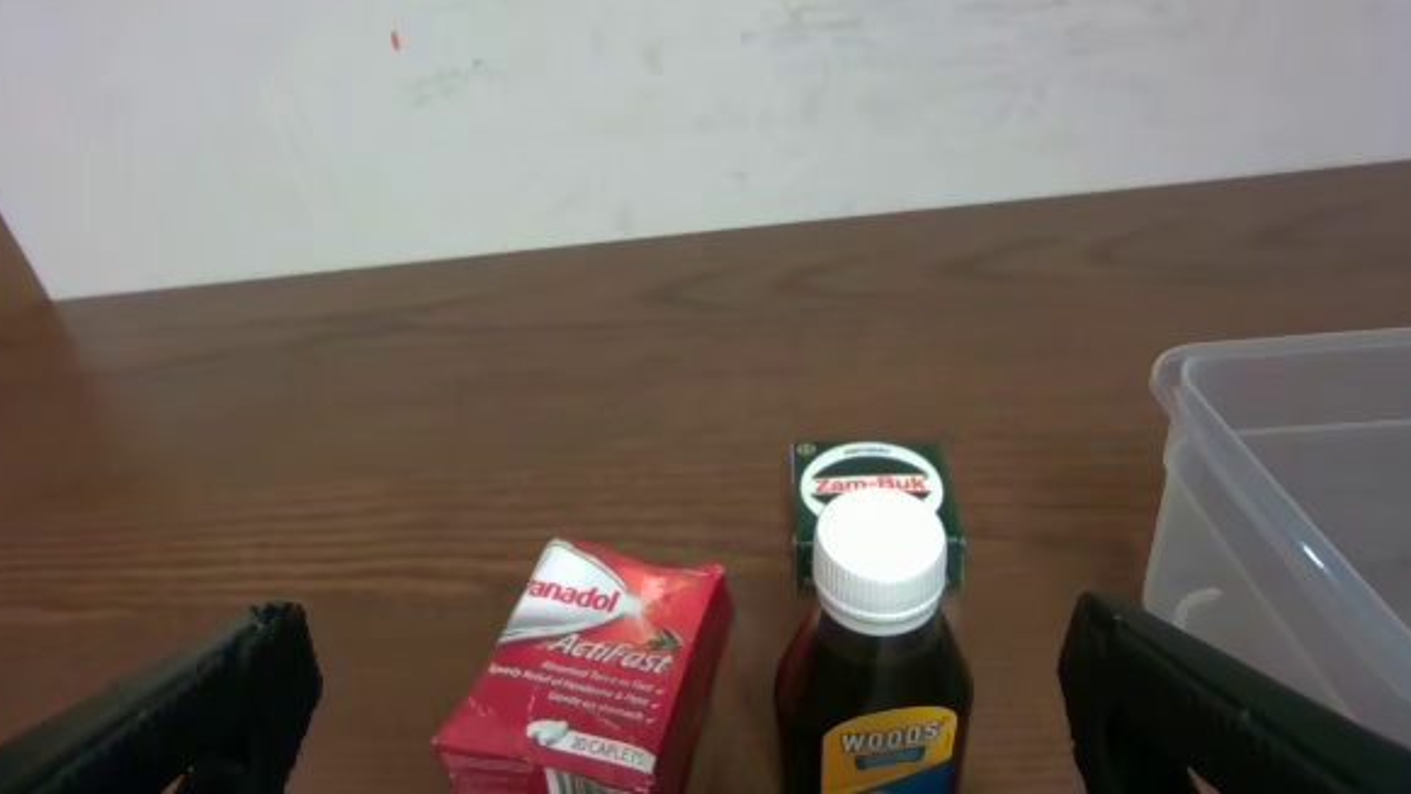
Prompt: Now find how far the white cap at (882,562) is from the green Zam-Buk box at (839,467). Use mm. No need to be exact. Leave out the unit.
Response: 155

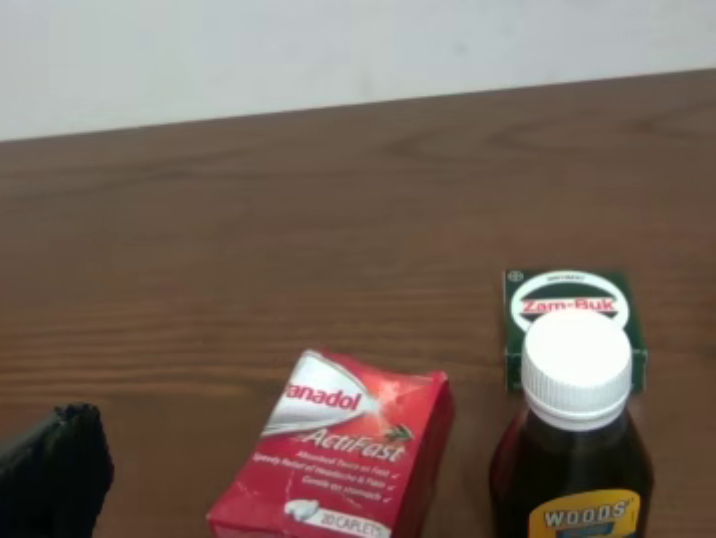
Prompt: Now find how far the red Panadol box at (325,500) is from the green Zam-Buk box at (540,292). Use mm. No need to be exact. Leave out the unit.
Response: 149

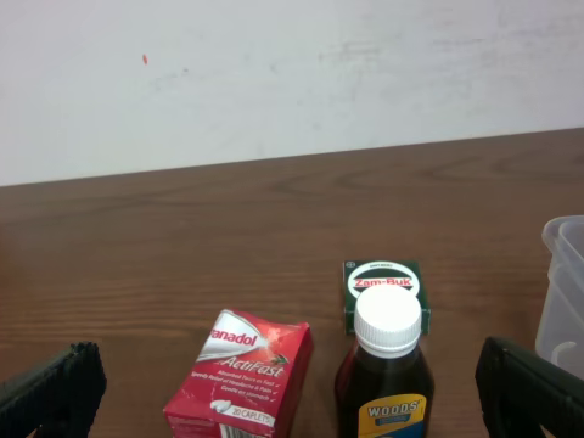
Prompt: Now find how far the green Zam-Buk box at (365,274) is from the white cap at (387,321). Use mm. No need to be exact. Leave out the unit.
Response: 154

